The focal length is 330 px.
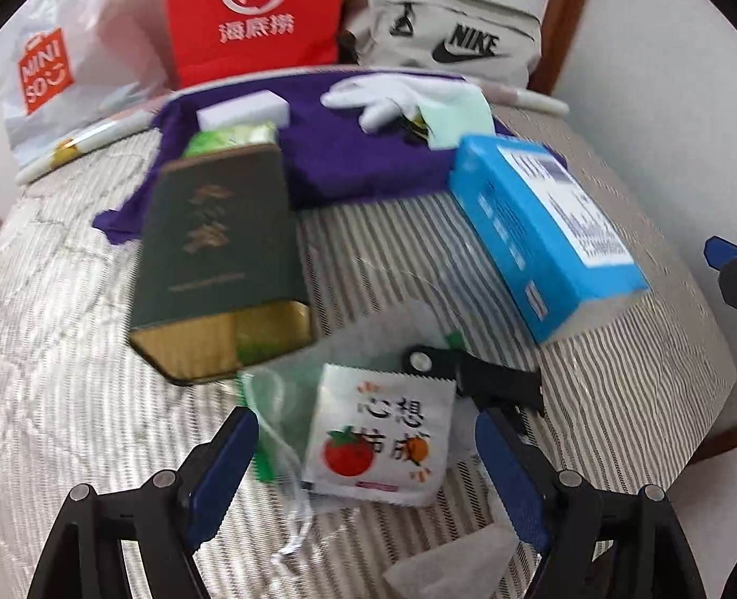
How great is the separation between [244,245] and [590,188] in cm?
41.8

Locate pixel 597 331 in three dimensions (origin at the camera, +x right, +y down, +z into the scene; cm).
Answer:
(17.7, 2.1, 20.8)

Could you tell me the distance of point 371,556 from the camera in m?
0.120

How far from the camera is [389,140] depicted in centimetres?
29.4

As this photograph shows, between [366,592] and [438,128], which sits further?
[438,128]

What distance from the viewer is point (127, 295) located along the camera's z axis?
0.180 meters

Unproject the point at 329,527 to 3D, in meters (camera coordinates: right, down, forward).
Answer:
(-0.018, 0.106, 0.127)

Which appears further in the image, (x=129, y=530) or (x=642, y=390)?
(x=642, y=390)

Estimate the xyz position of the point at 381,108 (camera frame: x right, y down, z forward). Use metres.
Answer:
(0.012, -0.179, 0.268)

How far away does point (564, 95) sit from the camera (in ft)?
1.804

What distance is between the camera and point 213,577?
102 mm

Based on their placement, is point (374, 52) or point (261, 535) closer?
point (261, 535)

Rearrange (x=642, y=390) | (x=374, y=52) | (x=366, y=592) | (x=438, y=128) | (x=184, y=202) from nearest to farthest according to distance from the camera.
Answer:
(x=366, y=592) < (x=184, y=202) < (x=642, y=390) < (x=438, y=128) < (x=374, y=52)

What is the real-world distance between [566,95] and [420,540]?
0.846 meters

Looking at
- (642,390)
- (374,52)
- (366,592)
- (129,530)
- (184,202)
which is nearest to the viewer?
(129,530)

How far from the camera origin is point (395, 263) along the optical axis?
217 millimetres

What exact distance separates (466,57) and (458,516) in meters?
0.549

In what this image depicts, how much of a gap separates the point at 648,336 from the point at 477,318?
187 mm

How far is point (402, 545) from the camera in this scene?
0.408 feet

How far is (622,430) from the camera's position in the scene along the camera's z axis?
0.550ft

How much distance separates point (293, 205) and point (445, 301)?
0.126 metres

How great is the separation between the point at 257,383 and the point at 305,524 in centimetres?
7.3

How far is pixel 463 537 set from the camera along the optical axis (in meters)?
0.121
